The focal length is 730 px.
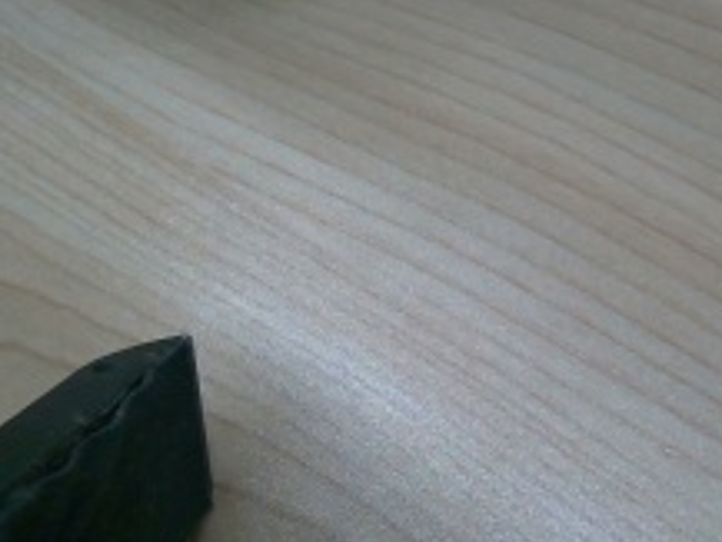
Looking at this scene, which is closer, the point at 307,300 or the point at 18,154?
the point at 307,300

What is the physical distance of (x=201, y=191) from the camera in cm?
12.6

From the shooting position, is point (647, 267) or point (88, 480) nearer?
point (88, 480)

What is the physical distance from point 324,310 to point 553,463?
0.134ft

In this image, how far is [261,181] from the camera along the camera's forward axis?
4.93 inches

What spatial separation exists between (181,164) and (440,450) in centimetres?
6.7

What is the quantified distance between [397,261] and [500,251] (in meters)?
0.02

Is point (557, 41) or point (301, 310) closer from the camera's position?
point (301, 310)

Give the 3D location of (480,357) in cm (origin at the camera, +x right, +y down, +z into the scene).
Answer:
(1.7, 1.3, 10.3)

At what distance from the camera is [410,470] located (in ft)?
0.32

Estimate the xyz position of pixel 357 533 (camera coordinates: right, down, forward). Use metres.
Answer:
(0.000, 0.034, 0.094)

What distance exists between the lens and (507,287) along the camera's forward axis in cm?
10.8

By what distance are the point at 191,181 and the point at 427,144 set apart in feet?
0.13

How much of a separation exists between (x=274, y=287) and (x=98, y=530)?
0.171 ft

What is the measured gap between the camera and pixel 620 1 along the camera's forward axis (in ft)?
0.44

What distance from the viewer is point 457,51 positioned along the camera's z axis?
13.4cm

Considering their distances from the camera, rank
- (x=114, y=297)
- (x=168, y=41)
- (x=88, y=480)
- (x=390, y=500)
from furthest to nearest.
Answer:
(x=168, y=41)
(x=114, y=297)
(x=390, y=500)
(x=88, y=480)

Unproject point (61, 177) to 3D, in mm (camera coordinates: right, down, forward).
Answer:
(-49, -15, 132)

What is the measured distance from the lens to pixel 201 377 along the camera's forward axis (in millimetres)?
109

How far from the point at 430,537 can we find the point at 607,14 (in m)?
0.10

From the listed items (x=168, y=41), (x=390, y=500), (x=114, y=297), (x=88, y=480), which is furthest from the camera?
(x=168, y=41)

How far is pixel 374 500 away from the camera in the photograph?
9.6 cm

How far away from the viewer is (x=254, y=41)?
14.2 cm
